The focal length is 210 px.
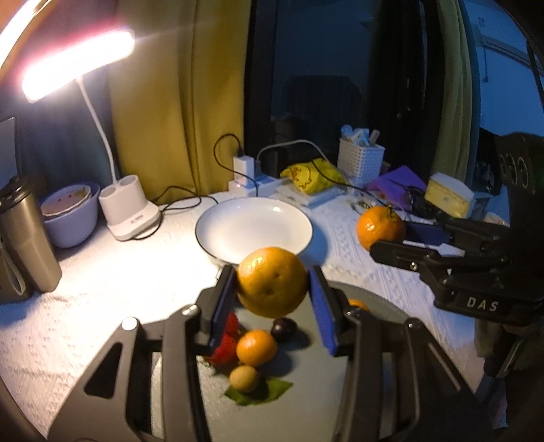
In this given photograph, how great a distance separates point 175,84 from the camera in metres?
0.267

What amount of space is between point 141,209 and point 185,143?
0.499 feet

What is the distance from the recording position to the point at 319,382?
145 mm

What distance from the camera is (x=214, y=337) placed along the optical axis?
0.221ft

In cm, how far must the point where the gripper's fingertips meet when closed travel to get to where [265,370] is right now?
10.8

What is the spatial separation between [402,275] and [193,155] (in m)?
0.438

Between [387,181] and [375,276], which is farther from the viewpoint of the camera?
[387,181]

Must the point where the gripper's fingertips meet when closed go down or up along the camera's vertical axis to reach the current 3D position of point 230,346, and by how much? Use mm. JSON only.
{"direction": "down", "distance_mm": 77}

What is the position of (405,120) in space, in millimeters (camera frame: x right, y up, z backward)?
(688, 507, -808)

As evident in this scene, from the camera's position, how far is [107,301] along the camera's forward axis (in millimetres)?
190

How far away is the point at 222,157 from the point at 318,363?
0.398m

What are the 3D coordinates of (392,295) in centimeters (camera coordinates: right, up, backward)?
(16.5, -10.3, -23.4)

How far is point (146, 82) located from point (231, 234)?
300 millimetres

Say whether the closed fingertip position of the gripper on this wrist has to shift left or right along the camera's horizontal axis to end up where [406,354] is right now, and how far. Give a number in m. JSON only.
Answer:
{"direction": "right", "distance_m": 0.049}

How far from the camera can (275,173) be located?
1.531 ft

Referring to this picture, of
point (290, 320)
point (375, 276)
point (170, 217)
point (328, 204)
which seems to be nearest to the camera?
point (290, 320)

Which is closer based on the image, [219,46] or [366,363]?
[366,363]

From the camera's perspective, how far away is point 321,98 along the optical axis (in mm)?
576

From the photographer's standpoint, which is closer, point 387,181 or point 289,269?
point 289,269

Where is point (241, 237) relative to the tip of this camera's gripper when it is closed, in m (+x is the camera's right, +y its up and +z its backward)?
(-0.044, 0.007, -0.190)

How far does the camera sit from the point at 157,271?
0.825 feet

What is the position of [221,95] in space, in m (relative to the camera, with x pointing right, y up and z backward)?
(-0.091, 0.231, -0.330)

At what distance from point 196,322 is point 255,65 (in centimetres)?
51.0

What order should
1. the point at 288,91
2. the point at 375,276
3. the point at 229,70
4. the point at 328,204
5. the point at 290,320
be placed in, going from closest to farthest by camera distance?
the point at 290,320 < the point at 375,276 < the point at 229,70 < the point at 328,204 < the point at 288,91

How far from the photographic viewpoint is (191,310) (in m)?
0.074

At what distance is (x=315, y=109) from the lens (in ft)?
1.927

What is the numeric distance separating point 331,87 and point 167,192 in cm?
59.3
